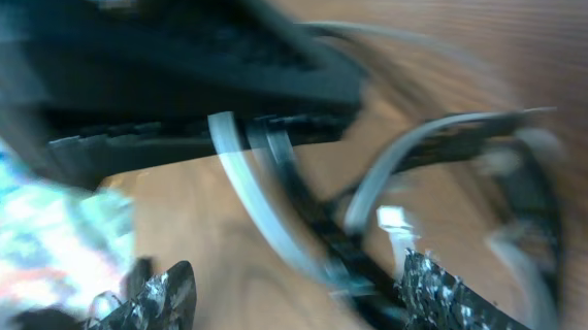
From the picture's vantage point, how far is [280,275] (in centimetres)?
33.2

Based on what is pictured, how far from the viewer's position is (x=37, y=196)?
805 millimetres

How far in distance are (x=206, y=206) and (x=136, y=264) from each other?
0.181 m

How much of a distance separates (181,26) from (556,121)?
244 mm

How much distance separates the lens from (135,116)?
0.076m

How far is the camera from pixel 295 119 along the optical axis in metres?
0.088

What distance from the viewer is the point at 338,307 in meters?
0.267

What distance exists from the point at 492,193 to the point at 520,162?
2.6 cm

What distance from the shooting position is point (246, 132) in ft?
0.288

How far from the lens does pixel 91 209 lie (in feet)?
2.824

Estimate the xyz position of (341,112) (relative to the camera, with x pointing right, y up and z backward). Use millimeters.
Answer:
(13, 14, -91)

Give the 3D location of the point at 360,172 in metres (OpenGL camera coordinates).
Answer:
(0.063, -0.007, -0.321)

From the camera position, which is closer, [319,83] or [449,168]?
[319,83]

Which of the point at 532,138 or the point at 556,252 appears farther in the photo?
the point at 532,138

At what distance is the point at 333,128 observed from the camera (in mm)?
95

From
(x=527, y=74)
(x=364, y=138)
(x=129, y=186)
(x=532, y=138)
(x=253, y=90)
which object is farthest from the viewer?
(x=129, y=186)

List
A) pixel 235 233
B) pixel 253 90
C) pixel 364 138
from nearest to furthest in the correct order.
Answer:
pixel 253 90
pixel 364 138
pixel 235 233

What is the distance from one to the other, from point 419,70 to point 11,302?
3.719 feet

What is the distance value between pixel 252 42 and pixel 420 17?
0.346 metres

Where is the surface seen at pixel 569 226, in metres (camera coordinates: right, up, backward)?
(0.155, -0.034, -0.187)

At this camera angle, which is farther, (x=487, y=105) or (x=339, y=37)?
(x=339, y=37)

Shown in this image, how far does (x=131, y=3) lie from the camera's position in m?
0.070

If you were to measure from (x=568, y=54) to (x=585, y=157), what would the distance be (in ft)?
0.272
